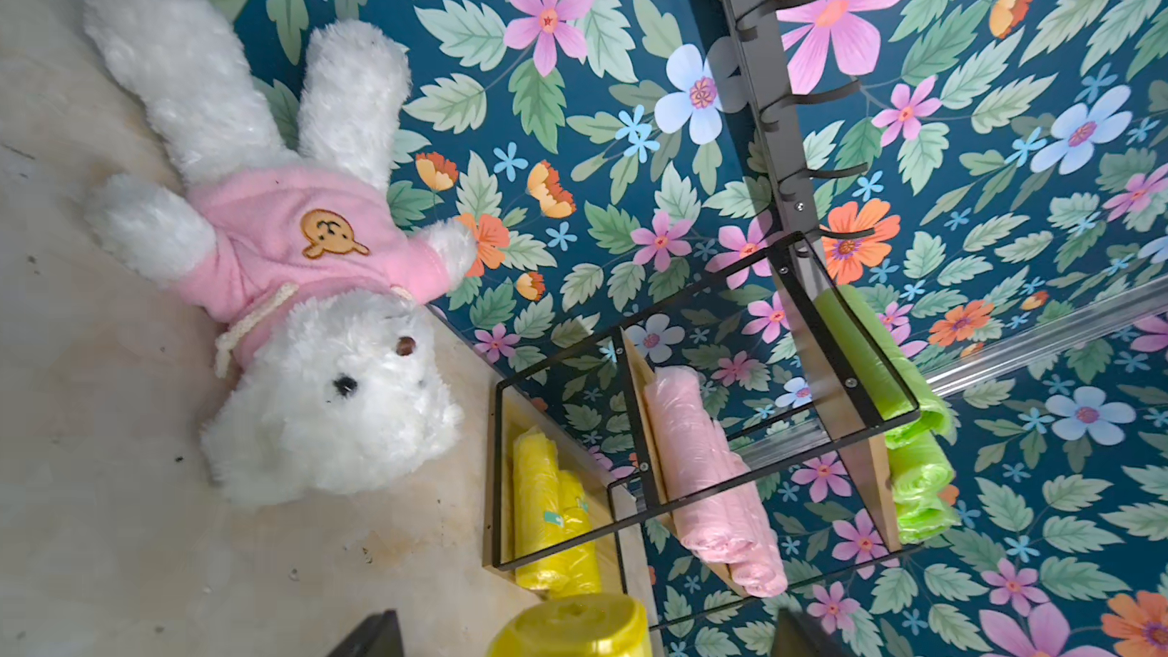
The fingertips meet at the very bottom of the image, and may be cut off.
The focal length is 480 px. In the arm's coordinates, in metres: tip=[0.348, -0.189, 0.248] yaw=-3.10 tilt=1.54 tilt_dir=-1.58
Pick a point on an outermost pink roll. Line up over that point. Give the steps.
Outermost pink roll: pixel (716, 533)
Where the gripper would land: below the picture
Error right in the picture: about 0.227 m
Error up in the picture: about 0.208 m
Picture right, in the arm's axes = (cos(yaw), sin(yaw)) = (cos(-3.10), sin(-3.10)) = (-0.999, -0.042)
Picture up, in the arm's axes = (-sin(yaw), cos(yaw)) = (0.042, -0.999)
Move = error right * picture right + error up * picture up = 0.227 * (-0.999, -0.042) + 0.208 * (0.042, -0.999) = (-0.218, -0.217) m
Target = tip + move = (0.348, -0.189) + (-0.218, -0.217) = (0.130, -0.406) m
Distance to move = sqrt((-0.218)^2 + (-0.217)^2) = 0.308 m
Already lined up (within 0.02 m)? 0.308 >= 0.02, so no
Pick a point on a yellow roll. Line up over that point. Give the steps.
Yellow roll: pixel (536, 453)
Where the gripper would land: below the picture
Error right in the picture: about 0.176 m
Error up in the picture: about 0.338 m
Picture right, in the arm's axes = (cos(yaw), sin(yaw)) = (cos(-3.10), sin(-3.10)) = (-0.999, -0.042)
Picture up, in the arm's axes = (-sin(yaw), cos(yaw)) = (0.042, -0.999)
Move = error right * picture right + error up * picture up = 0.176 * (-0.999, -0.042) + 0.338 * (0.042, -0.999) = (-0.162, -0.345) m
Target = tip + move = (0.348, -0.189) + (-0.162, -0.345) = (0.186, -0.534) m
Distance to move = sqrt((-0.162)^2 + (-0.345)^2) = 0.381 m
Already lined up (within 0.02 m)? 0.381 >= 0.02, so no
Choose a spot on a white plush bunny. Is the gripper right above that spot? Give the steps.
White plush bunny: pixel (279, 244)
Where the gripper would land: below the picture
Error right in the picture: about -0.099 m
Error up in the picture: about 0.222 m
Picture right, in the arm's axes = (cos(yaw), sin(yaw)) = (cos(-3.10), sin(-3.10)) = (-0.999, -0.042)
Picture up, in the arm's axes = (-sin(yaw), cos(yaw)) = (0.042, -0.999)
Move = error right * picture right + error up * picture up = -0.099 * (-0.999, -0.042) + 0.222 * (0.042, -0.999) = (0.108, -0.218) m
Target = tip + move = (0.348, -0.189) + (0.108, -0.218) = (0.456, -0.407) m
Distance to move = sqrt(0.108^2 + (-0.218)^2) = 0.243 m
Lined up (within 0.02 m)? 0.243 >= 0.02, so no
